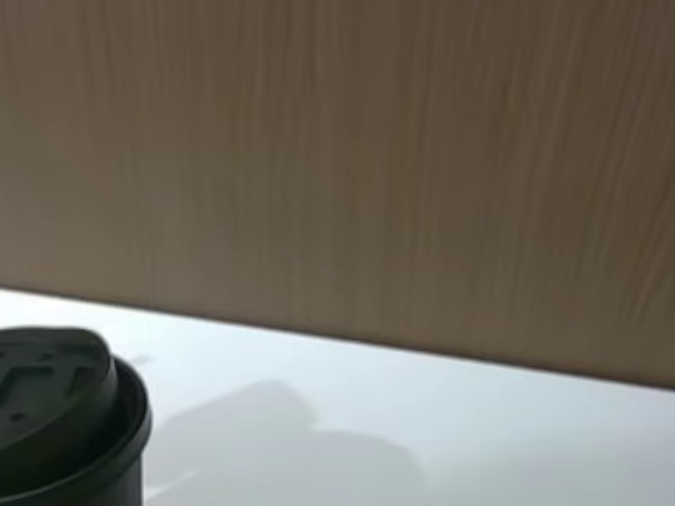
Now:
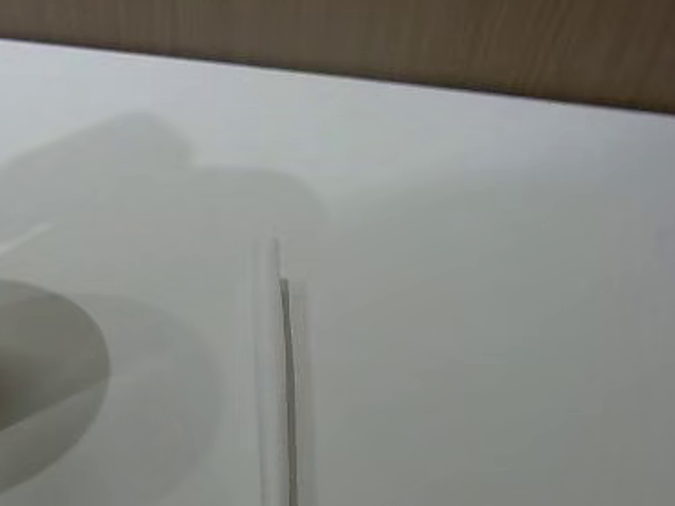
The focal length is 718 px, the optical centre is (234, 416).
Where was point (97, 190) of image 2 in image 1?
[236, 446]
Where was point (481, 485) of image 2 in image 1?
out of view
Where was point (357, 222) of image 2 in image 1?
[450, 487]
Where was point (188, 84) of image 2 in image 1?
[316, 360]
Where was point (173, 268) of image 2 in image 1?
out of view
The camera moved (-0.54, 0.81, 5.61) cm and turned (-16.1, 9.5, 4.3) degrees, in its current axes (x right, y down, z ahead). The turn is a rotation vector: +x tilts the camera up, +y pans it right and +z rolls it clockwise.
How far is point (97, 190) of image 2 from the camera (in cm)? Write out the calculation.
Match in image 1: (236, 446)
Lens distortion: small
Corrected for the turn = (236, 446) rotated by (16.1, -9.5, -4.3) degrees = (108, 244)
Disparity in y = 244 - 190 = 54 px
Pixels from centre = 244 - 416 = -172 px
Depth = (focal length · move down - pixels from centre · move ahead) / disparity = (718 · 0.81 - (-172) · 5.61) / 54 = (581.58 - (-964.92)) / 54 = 1546.5 / 54 = 28.6 cm
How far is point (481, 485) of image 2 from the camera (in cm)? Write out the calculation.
Match in image 1: out of view, so can't triangulate
Estimated depth ≈ 20.3 cm
